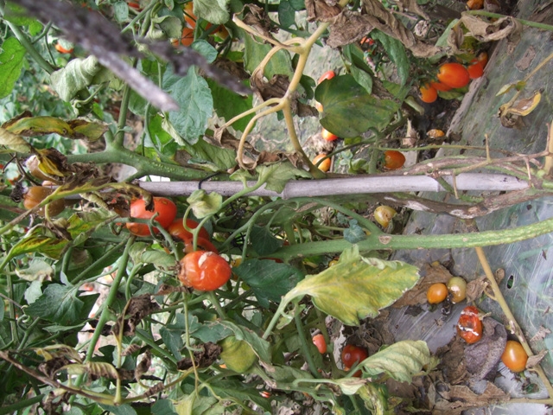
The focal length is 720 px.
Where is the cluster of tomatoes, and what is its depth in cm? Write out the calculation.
Location: (193, 261)
Endpoints: (138, 199), (223, 284)
Apparent span = sqrt((223 - 138)**2 + (284 - 199)**2) = 120 px
Physical span ~ 10.8 cm
Distance = focal length * physical span / apparent span = 720 * 10.8 / 120 = 64.8 cm
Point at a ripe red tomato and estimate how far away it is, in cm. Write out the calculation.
Location: (204, 271)
Endpoints: (180, 269), (232, 273)
Apparent span = sqrt((232 - 180)**2 + (273 - 269)**2) = 52 px
Physical span ~ 4.6 cm
Distance = focal length * physical span / apparent span = 720 * 4.6 / 52 = 63.7 cm
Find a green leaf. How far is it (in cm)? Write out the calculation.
Location: (357, 287)
Endpoints: (282, 299), (417, 275)
Apparent span = sqrt((417 - 282)**2 + (299 - 275)**2) = 137 px
Physical span ~ 11.9 cm
Distance = focal length * physical span / apparent span = 720 * 11.9 / 137 = 62.5 cm
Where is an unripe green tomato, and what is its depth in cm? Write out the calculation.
Location: (237, 354)
Endpoints: (223, 340), (249, 367)
Apparent span = sqrt((249 - 223)**2 + (367 - 340)**2) = 37 px
Physical span ~ 3.4 cm
Distance = focal length * physical span / apparent span = 720 * 3.4 / 37 = 66.2 cm
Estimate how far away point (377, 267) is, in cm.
62.1
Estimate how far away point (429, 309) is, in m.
0.857
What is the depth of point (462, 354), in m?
0.795
